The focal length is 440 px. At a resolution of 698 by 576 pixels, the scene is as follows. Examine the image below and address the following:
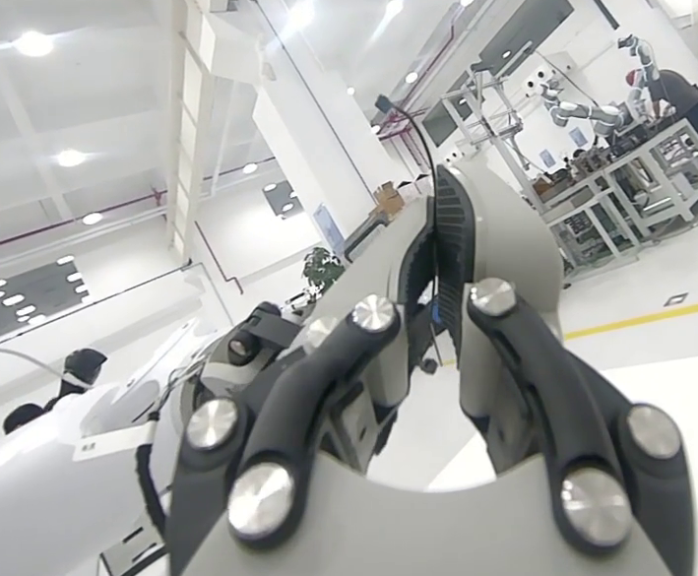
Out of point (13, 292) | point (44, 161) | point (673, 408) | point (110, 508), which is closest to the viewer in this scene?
point (110, 508)

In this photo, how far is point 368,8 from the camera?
4465 millimetres

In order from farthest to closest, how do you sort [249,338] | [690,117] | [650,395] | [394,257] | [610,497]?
[690,117]
[650,395]
[249,338]
[394,257]
[610,497]

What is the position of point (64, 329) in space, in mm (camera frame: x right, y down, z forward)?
(-3282, 351, 6240)

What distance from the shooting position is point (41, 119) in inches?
179.68

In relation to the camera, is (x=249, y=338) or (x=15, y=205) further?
(x=15, y=205)

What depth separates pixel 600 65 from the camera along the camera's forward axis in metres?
4.814

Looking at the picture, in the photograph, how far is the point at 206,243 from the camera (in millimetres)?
6432

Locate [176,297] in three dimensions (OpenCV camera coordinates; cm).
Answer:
(-217.5, 1.8, 647.7)

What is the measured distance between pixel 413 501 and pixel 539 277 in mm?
52

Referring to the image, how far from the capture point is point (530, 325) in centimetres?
7.7

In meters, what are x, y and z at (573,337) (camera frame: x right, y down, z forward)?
(1.515, 0.325, 2.844)

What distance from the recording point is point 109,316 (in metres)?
6.323

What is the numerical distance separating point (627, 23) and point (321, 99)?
4.312 meters

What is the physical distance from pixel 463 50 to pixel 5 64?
194.62 inches

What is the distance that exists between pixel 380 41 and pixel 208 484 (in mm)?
5911

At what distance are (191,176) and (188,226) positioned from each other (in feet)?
2.760

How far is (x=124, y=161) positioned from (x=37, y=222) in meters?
1.257

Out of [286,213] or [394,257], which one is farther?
[286,213]

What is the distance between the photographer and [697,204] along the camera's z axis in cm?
354.4

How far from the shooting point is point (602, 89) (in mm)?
4856

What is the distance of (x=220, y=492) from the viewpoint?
0.077m

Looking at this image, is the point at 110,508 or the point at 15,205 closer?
the point at 110,508
